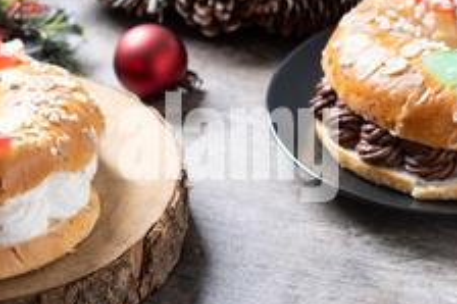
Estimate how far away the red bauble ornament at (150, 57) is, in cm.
203.7
